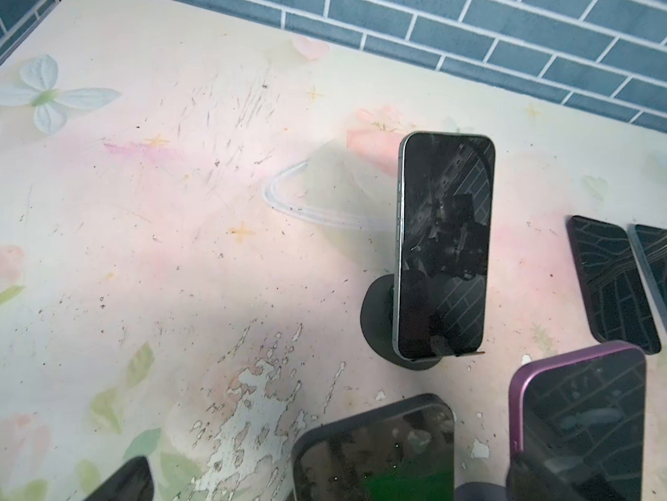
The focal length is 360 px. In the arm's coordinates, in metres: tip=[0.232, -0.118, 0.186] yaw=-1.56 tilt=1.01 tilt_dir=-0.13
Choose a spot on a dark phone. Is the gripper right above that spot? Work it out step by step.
Dark phone: pixel (445, 163)
Going straight down, the gripper lands at: (295, 477)
Error right in the image ≈ 0.097 m
Error up in the image ≈ 0.172 m
Image right, in the arm's axes = (cos(yaw), sin(yaw)) = (cos(-1.56), sin(-1.56)) = (0.011, -1.000)
Image up, in the arm's axes = (-sin(yaw), cos(yaw)) = (1.000, 0.011)
Move = error right × image right + error up × image up = 0.097 × (0.011, -1.000) + 0.172 × (1.000, 0.011) = (0.173, -0.095) m
New position = tip + move = (0.232, -0.118) + (0.173, -0.095) = (0.405, -0.213) m
Distance to move = √(0.173² + (-0.095)²) = 0.197 m
Lined up (within 0.02 m)? 0.197 ≥ 0.02, so no
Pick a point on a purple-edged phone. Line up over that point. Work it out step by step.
Purple-edged phone: pixel (577, 393)
Going straight down, the gripper lands at: (295, 477)
Error right in the image ≈ 0.124 m
Error up in the image ≈ 0.029 m
Image right, in the arm's axes = (cos(yaw), sin(yaw)) = (cos(-1.56), sin(-1.56)) = (0.011, -1.000)
Image up, in the arm's axes = (-sin(yaw), cos(yaw)) = (1.000, 0.011)
Move = error right × image right + error up × image up = 0.124 × (0.011, -1.000) + 0.029 × (1.000, 0.011) = (0.030, -0.124) m
New position = tip + move = (0.232, -0.118) + (0.030, -0.124) = (0.262, -0.242) m
Distance to move = √(0.030² + (-0.124)²) = 0.128 m
Lined up before moving (within 0.02 m)? 0.128 ≥ 0.02, so no
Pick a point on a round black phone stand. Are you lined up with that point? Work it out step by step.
Round black phone stand: pixel (378, 304)
Going straight down, the gripper lands at: (295, 477)
Error right in the image ≈ 0.090 m
Error up in the image ≈ 0.132 m
Image right, in the arm's axes = (cos(yaw), sin(yaw)) = (cos(-1.56), sin(-1.56)) = (0.011, -1.000)
Image up, in the arm's axes = (-sin(yaw), cos(yaw)) = (1.000, 0.011)
Move = error right × image right + error up × image up = 0.090 × (0.011, -1.000) + 0.132 × (1.000, 0.011) = (0.133, -0.089) m
New position = tip + move = (0.232, -0.118) + (0.133, -0.089) = (0.365, -0.207) m
Distance to move = √(0.133² + (-0.089)²) = 0.160 m
Lined up (within 0.02 m)? 0.160 ≥ 0.02, so no
